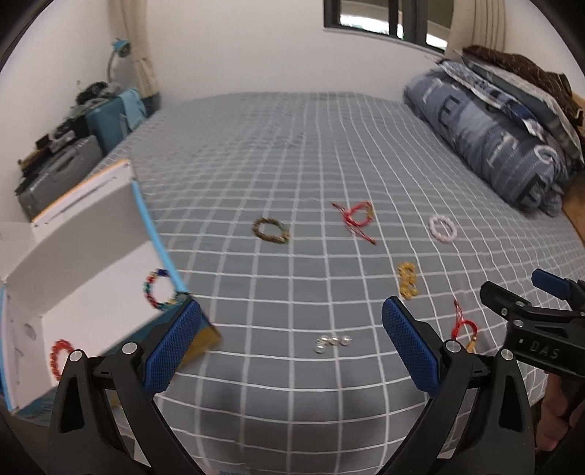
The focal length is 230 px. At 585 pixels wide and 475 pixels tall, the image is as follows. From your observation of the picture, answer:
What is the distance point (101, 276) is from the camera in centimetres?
28.1

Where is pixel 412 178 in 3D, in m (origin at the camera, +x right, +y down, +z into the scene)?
(0.321, -0.164, 0.519)

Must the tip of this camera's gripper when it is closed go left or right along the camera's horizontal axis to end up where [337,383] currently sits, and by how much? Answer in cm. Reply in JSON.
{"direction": "right", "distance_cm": 4.9}

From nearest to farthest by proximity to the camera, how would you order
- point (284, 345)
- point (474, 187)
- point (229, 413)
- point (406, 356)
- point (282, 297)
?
1. point (406, 356)
2. point (229, 413)
3. point (284, 345)
4. point (282, 297)
5. point (474, 187)

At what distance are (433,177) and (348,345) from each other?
1.763 ft

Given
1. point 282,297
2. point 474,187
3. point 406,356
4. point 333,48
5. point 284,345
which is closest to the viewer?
point 406,356

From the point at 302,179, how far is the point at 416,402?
1.519 ft

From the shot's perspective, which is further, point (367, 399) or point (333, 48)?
point (333, 48)

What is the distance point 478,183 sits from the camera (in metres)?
0.531

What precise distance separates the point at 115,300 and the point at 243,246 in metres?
0.227

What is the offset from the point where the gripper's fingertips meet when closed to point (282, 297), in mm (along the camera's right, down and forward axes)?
(-10, 39, 149)

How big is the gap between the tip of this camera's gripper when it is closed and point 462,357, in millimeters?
98

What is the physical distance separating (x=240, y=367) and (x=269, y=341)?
0.147 feet

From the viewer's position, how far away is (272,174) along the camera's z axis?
1.667 ft

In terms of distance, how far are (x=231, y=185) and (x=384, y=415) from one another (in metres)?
0.488

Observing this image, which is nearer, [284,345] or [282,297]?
[284,345]

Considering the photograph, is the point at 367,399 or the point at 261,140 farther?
the point at 261,140

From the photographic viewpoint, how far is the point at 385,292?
28.0 centimetres

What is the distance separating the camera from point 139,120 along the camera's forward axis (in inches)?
35.49

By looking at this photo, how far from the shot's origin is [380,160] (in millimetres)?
588

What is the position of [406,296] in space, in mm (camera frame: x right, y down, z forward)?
(157, 77, 272)

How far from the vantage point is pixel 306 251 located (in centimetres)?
33.2

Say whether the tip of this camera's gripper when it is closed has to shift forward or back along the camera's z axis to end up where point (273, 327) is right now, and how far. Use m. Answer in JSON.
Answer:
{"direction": "forward", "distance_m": 0.121}

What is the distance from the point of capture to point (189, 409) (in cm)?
17.1

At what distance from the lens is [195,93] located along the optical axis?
1.004 meters

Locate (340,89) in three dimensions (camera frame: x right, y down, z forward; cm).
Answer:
(26.1, -80.0, 98.4)

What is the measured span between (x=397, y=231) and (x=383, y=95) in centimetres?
104.4
